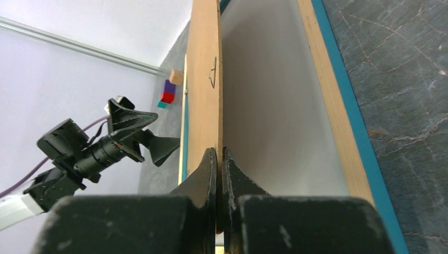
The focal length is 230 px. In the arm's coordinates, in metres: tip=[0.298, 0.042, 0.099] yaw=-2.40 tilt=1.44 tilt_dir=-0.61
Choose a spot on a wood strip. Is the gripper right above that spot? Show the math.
Wood strip: pixel (339, 121)
Spot straight below the gripper: (315, 171)
Offset right in the image ≈ 0.032 m
Offset up in the image ≈ 0.033 m
Image right, in the arm's axes = (cos(yaw), sin(yaw)) = (cos(-2.40), sin(-2.40)) = (-0.737, -0.675)
Image up, in the arm's axes = (-sin(yaw), cos(yaw)) = (0.675, -0.737)
Move = offset right × image right + offset up × image up = 0.032 × (-0.737, -0.675) + 0.033 × (0.675, -0.737) = (-0.001, -0.046) m
New position = tip + move = (0.298, 0.042) + (-0.001, -0.046) = (0.297, -0.004) m
Distance to move = √((-0.001)² + (-0.046)²) = 0.046 m
Lined up (within 0.02 m)? 0.046 ≥ 0.02, so no
